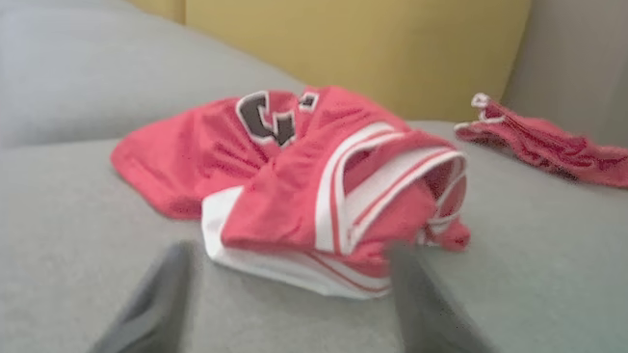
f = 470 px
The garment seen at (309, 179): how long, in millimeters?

It comes to about 268 mm.

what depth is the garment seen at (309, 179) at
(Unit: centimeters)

26.2 cm or so.

